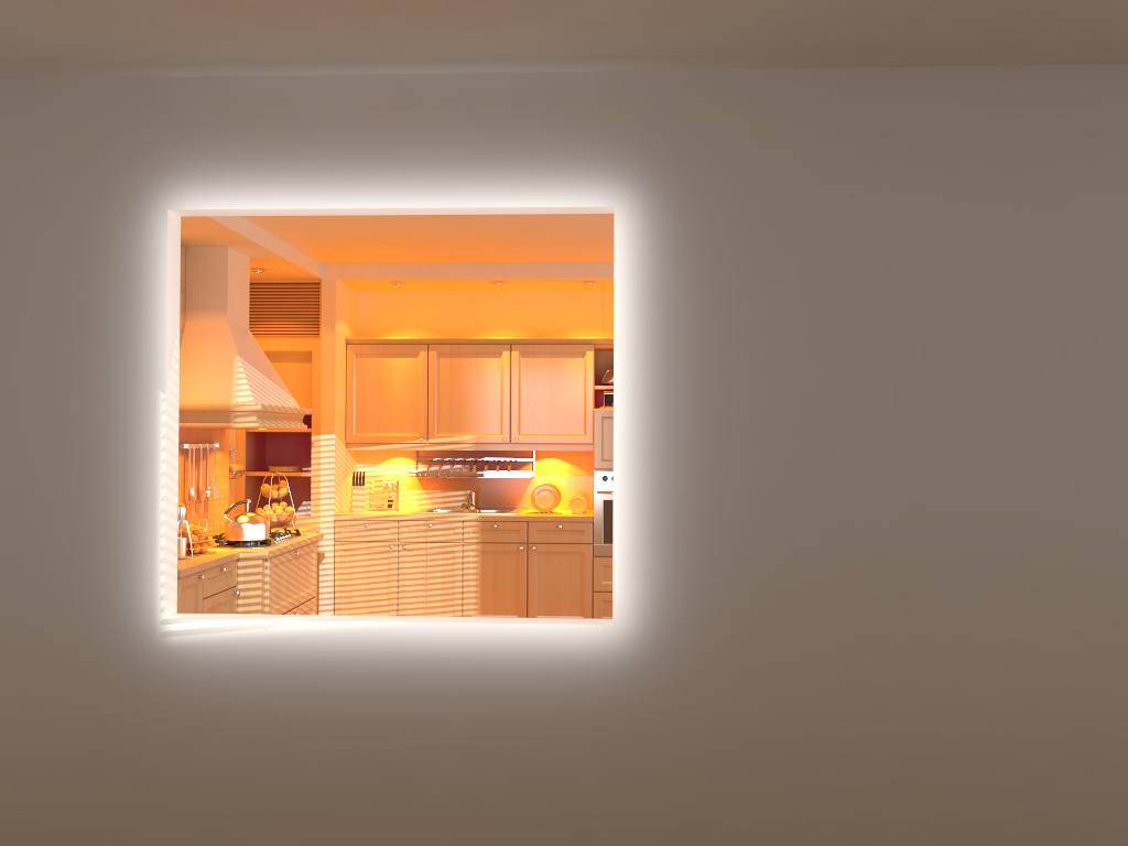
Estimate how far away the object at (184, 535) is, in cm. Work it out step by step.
Endpoints: (182, 504), (182, 558)
Actual span ≈ 27.4 cm
Span in pixels = 558 - 504 = 54 px
Focal length ≈ 980 px
Depth = focal length * actual span / span in pixels = 980 * 27.4 / 54 = 497.3 cm
